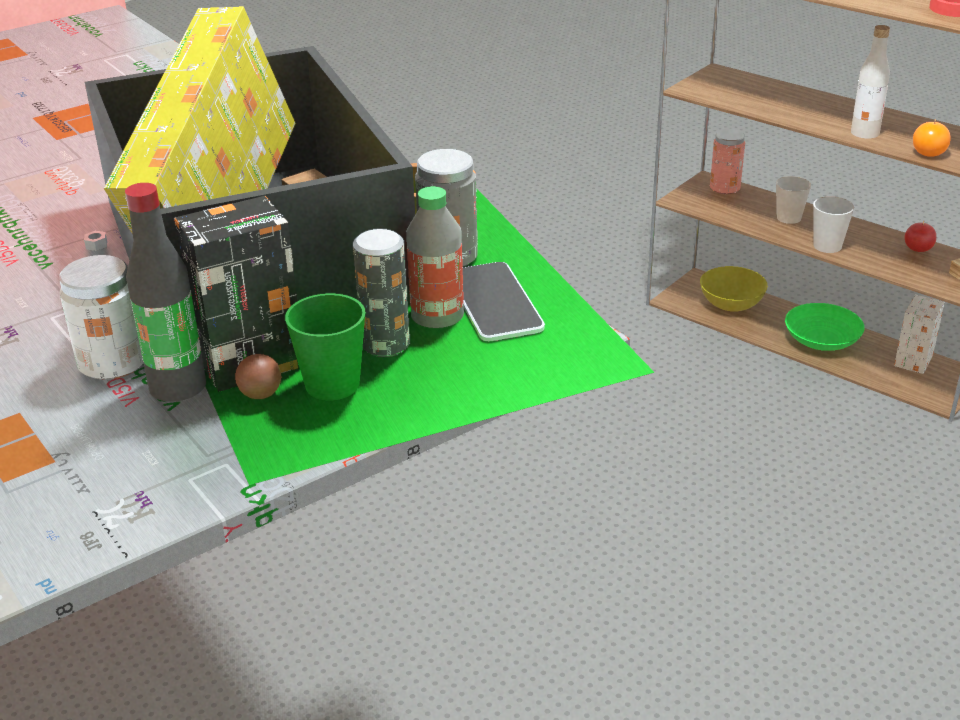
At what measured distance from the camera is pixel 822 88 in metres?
4.382

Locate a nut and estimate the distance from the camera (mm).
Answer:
[95, 240], 1595 mm

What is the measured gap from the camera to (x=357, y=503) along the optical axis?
8.651ft

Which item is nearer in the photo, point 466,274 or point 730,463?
point 466,274

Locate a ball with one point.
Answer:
(258, 376)

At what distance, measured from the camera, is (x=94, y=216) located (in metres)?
1.677

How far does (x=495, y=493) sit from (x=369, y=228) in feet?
4.326

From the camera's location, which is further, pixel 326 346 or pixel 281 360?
pixel 281 360

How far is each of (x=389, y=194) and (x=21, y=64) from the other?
1035mm

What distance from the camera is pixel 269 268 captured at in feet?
4.255

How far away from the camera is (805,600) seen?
2385 millimetres

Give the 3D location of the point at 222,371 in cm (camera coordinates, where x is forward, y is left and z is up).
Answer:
(133.2, 26.9, -1.2)

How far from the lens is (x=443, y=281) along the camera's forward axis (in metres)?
1.406

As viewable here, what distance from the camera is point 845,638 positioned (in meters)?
2.305

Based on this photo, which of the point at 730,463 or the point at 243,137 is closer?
the point at 243,137

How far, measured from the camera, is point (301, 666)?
227.5cm

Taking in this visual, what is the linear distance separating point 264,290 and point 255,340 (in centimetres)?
5.8

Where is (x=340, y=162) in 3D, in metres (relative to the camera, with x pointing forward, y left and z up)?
(1.655, 0.181, 0.256)

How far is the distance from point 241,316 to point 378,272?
14.8cm
